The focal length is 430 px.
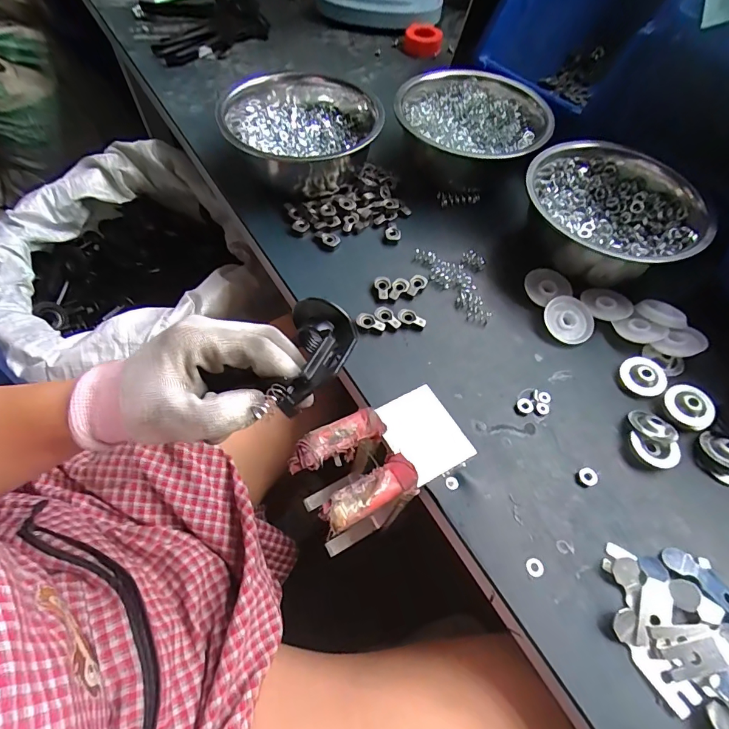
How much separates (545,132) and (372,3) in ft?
1.229

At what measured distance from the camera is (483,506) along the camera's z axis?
336mm

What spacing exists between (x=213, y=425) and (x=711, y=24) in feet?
1.733

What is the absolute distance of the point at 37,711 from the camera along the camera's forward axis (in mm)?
206

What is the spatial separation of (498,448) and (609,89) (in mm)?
413

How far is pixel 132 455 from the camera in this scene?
41.7cm

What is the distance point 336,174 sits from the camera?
48.7cm

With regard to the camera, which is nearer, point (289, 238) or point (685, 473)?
point (685, 473)

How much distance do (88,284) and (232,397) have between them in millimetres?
623

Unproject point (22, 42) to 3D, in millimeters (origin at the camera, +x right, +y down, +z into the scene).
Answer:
(-939, -884, 1169)

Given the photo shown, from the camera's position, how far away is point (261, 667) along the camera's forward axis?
355 mm

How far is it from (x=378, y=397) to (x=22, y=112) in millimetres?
1383

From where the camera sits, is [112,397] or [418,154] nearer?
[112,397]

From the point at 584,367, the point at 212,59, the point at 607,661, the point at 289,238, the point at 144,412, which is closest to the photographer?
the point at 144,412

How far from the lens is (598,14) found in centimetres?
60.7

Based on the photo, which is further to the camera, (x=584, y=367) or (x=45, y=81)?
(x=45, y=81)

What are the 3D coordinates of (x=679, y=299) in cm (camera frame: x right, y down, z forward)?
(32.1, -6.7, 43.4)

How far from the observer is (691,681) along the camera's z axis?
27.8 cm

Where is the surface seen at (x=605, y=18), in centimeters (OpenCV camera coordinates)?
(34.7, -49.9, 61.4)

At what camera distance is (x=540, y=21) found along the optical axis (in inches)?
22.14

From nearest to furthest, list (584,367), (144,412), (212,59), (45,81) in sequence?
(144,412) < (584,367) < (212,59) < (45,81)

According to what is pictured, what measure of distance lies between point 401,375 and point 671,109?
0.414 meters

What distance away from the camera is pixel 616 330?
424 millimetres
